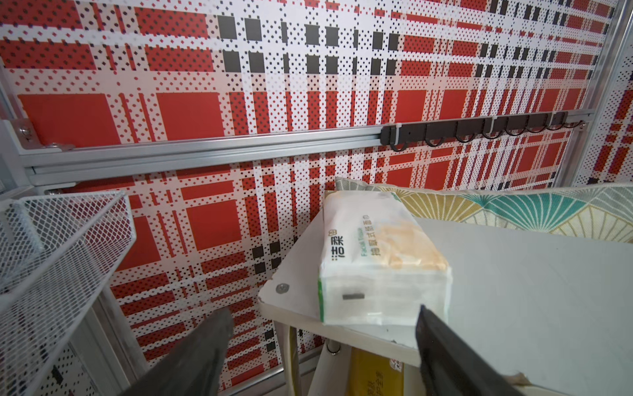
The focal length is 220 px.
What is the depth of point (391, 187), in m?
0.36
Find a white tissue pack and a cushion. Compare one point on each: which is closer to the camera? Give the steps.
White tissue pack: at (383, 270), depth ≈ 14.7 cm
Cushion: at (557, 212), depth ≈ 29.6 cm
Compare the depths: 14.7 < 29.6
Closer: white tissue pack
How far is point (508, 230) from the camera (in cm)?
28.6
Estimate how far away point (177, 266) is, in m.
0.34
